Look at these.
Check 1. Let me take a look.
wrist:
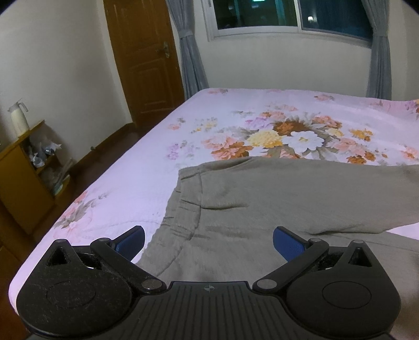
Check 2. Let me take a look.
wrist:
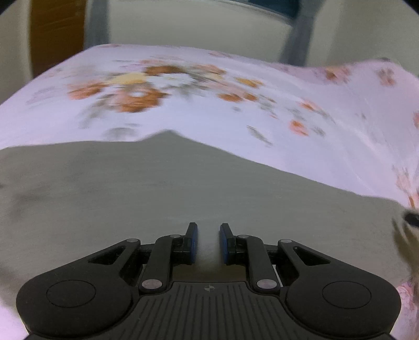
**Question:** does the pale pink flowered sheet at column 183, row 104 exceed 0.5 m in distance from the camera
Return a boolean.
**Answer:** false

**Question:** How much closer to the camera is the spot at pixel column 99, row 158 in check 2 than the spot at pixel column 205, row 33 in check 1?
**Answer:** 1.33 m

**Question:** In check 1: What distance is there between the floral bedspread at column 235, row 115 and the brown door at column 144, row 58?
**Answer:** 1.78 m

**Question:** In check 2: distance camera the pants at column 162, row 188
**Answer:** 0.21 m

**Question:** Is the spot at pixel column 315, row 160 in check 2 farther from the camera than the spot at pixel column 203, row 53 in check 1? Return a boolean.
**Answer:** false

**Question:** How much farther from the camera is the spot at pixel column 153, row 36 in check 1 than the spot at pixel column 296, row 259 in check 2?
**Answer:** 1.57 m

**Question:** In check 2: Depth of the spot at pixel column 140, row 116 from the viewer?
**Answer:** 0.33 m

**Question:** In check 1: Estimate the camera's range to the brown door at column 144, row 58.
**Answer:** 1.84 m

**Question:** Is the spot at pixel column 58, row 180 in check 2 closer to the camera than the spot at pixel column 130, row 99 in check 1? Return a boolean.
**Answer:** true

